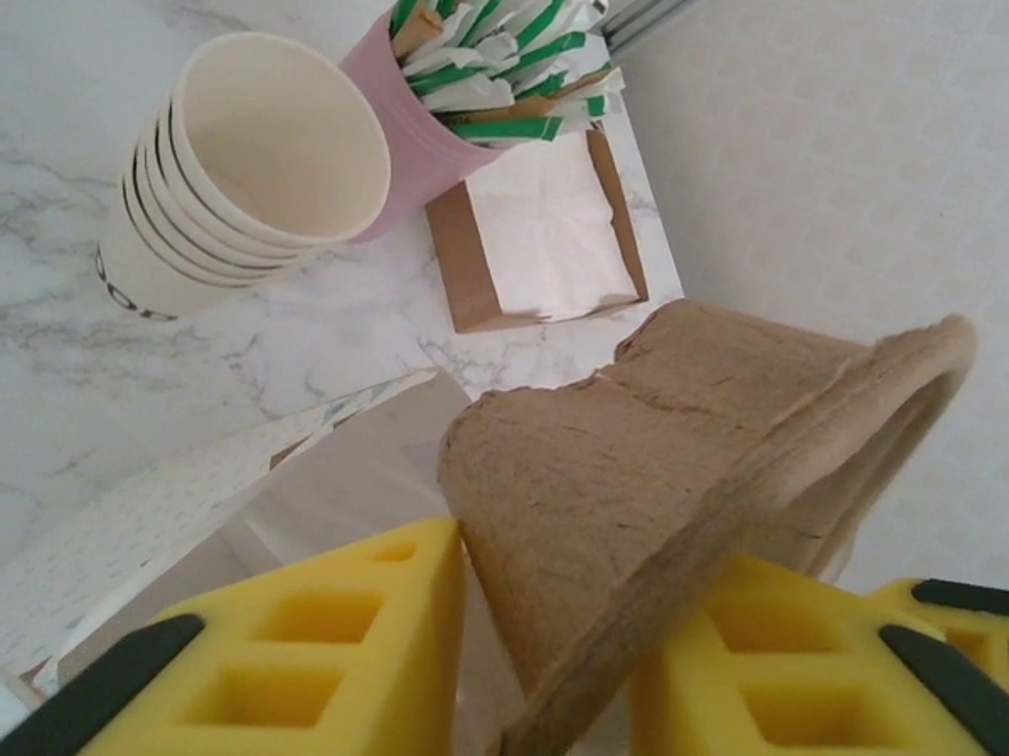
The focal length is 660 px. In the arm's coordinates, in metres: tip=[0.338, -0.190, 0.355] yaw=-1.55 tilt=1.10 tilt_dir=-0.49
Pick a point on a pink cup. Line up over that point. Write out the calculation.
Pink cup: pixel (413, 157)
Where the gripper would land: (543, 555)
Offset right in the picture ~ 0.097 m (measured in the arm's xy plane; from this camera angle, the point appears left of the landing spot)
Offset up in the picture ~ 0.244 m
Picture right, in the arm's axes = (cos(yaw), sin(yaw)) = (cos(-1.55), sin(-1.55)) = (0.021, -1.000)
Picture up, in the arm's axes = (-sin(yaw), cos(yaw)) = (1.000, 0.021)
Move = offset right * picture right + offset up * picture up = 0.097 * (0.021, -1.000) + 0.244 * (1.000, 0.021) = (0.246, -0.092) m
Goal = tip + move = (0.338, -0.190) + (0.246, -0.092) = (0.584, -0.282) m
Distance to move = sqrt(0.246**2 + (-0.092)**2) = 0.263 m
Already lined up (within 0.02 m)? 0.263 >= 0.02, so no
